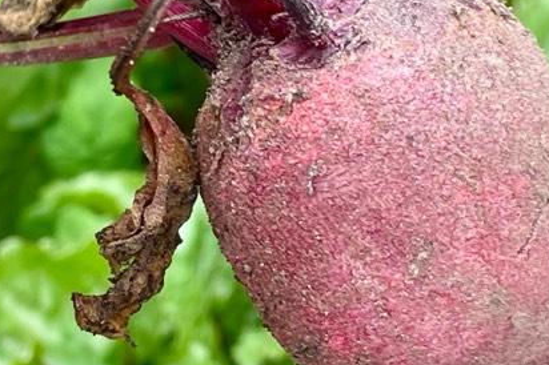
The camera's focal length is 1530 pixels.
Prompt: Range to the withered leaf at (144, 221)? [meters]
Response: About 0.281m from the camera.

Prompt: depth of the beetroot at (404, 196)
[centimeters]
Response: Depth: 28.6cm.

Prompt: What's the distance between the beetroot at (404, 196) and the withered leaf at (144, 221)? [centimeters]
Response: Roughly 4.8cm.

